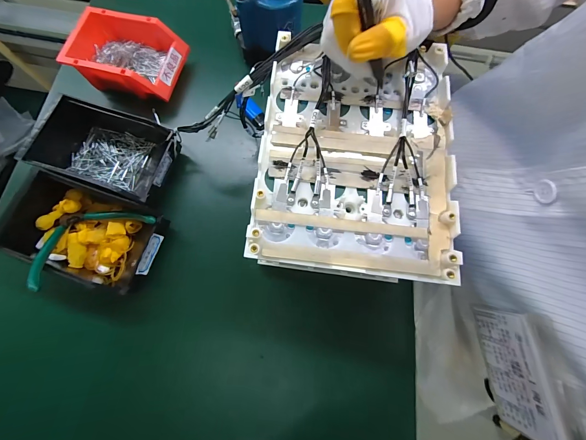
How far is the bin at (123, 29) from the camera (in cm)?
46.2
